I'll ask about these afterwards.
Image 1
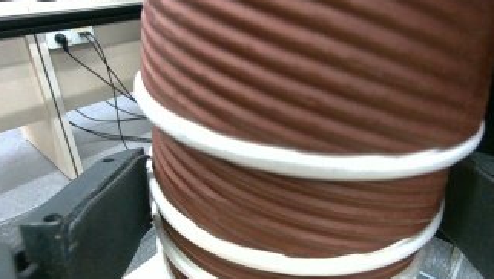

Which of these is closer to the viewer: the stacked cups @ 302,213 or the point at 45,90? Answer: the stacked cups @ 302,213
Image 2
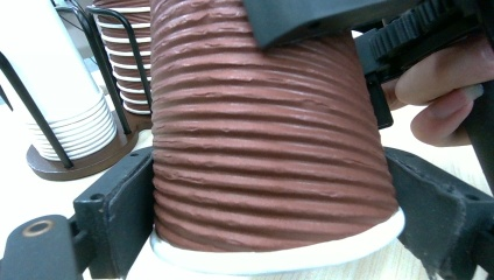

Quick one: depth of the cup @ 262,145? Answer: 5.7 centimeters
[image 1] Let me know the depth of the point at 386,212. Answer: 6.0 centimeters
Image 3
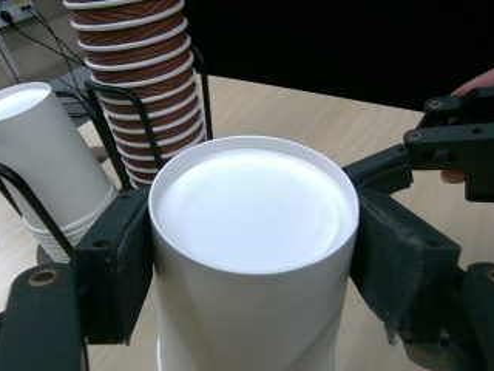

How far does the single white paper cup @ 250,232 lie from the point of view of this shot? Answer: 8.3 centimeters
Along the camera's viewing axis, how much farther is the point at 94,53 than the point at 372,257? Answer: 15.2 centimeters
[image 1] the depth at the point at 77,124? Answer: 180.4 centimeters
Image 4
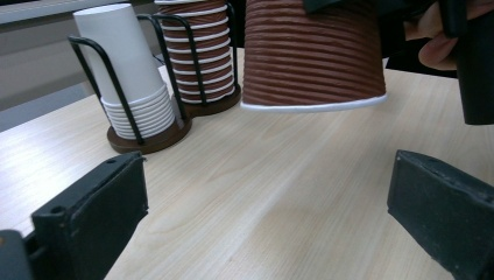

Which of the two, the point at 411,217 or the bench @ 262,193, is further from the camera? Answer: the bench @ 262,193
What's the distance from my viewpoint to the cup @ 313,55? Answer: 11.9 centimeters
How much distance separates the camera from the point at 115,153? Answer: 29.9 centimeters
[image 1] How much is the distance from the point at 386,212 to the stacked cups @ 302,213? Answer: 1.6 centimeters
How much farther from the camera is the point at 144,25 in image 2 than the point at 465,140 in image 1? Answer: 18.6 centimeters
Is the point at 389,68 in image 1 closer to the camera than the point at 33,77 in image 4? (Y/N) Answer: Y
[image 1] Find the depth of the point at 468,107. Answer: 5.7 centimeters
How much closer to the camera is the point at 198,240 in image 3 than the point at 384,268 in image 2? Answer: 8.4 centimeters
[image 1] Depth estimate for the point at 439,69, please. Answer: 5.0 centimeters
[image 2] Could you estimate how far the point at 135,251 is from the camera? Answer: 7.3 centimeters
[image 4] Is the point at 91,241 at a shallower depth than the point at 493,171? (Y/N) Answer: Y
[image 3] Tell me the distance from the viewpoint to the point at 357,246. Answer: 9.3 centimeters
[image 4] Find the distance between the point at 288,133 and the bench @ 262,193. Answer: 9.7 centimeters
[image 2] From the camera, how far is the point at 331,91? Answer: 6.4 centimeters
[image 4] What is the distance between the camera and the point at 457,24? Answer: 11.3 centimeters
